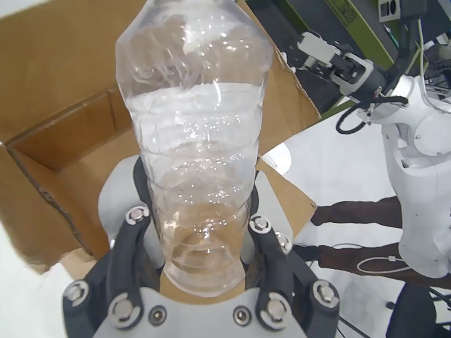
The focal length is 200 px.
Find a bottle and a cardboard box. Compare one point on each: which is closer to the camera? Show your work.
Bottle: pixel (182, 65), depth ≈ 7.6 cm
Cardboard box: pixel (34, 75), depth ≈ 22.2 cm
Comparison: 7.6 < 22.2
Answer: bottle
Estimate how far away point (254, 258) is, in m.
0.086
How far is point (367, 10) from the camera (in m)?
0.691
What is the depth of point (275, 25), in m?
0.969
